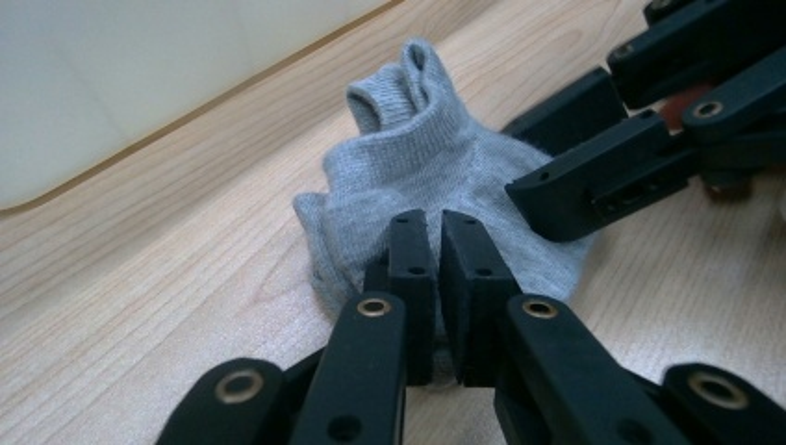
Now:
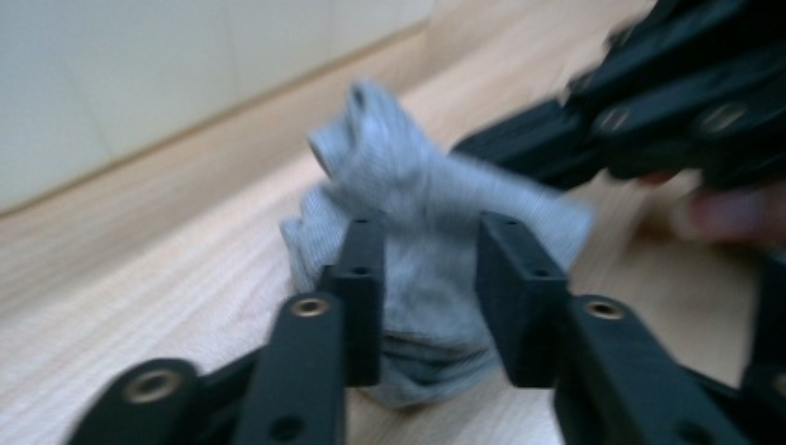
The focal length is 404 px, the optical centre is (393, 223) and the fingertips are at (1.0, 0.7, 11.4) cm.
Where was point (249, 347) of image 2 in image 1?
[265, 334]
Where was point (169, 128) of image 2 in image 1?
[181, 106]
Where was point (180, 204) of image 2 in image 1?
[195, 185]
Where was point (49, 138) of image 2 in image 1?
[55, 124]
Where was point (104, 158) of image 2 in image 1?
[118, 142]
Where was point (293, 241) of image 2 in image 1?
[312, 222]
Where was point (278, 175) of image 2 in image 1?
[297, 146]
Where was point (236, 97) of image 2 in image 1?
[248, 67]
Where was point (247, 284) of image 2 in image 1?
[262, 266]
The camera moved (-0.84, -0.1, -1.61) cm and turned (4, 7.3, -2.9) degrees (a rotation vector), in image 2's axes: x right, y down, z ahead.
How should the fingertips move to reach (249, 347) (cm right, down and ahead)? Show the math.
Same point in image 1: (265, 334)
Lens distortion: small
Without the rotation = (265, 334) rotated by (-4, -7.3, 2.9) degrees = (195, 363)
Parallax in x = 195 − 249 = -54 px
Pixels from centre = 195 − 393 = -198 px
Depth = (focal length × move right − pixels from centre × move ahead) / parallax = (404 × (-0.84) − (-198) × (-1.61)) / (-54) = (-339.36 − 318.78) / (-54) = -658.14 / (-54) = 12.2 cm
Right of the camera = (x − centre x) × depth / focal length = (249 − 393) × 12.2 / 404 = -4.3 cm
Down from the camera = (y − centre y) × depth / focal length = (347 − 223) × 12.2 / 404 = 3.7 cm
Offset = (right, down, depth) − fingertips = (-4.3, 3.7, 12.2) − (1.0, 0.7, 11.4) = (-5.3, 3.0, 0.8) cm
Is that point where the fingertips would close? no
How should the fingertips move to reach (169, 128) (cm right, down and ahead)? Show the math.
Same point in image 1: (181, 106)
Lens distortion: small
Without the rotation = (181, 106) rotated by (-4, -7.3, 2.9) degrees = (121, 116)
Parallax in x = 121 − 169 = -48 px
Pixels from centre = 121 − 393 = -272 px
Depth = (focal length × move right − pixels from centre × move ahead) / parallax = (404 × (-0.84) − (-272) × (-1.61)) / (-48) = (-339.36 − 437.92) / (-48) = -777.28 / (-48) = 16.2 cm
Right of the camera = (x − centre x) × depth / focal length = (169 − 393) × 16.2 / 404 = -9.0 cm
Down from the camera = (y − centre y) × depth / focal length = (128 − 223) × 16.2 / 404 = -3.8 cm
Offset = (right, down, depth) − fingertips = (-9.0, -3.8, 16.2) − (1.0, 0.7, 11.4) = (-10.0, -4.5, 4.8) cm
Is that point where the fingertips would close? no
